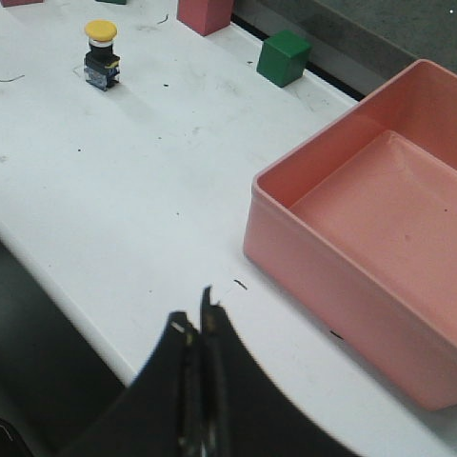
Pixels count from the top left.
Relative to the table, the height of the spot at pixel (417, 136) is 1.8 centimeters.
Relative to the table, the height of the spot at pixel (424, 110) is 5.3 centimeters.
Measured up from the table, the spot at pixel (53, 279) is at 0.0 centimeters.
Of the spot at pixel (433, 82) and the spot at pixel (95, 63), the spot at pixel (433, 82) is higher.
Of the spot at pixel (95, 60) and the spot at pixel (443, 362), the spot at pixel (95, 60) is lower.
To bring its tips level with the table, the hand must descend 27.4 centimeters.
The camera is 38.4 centimeters above the table.
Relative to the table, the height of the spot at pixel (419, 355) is 6.3 centimeters.
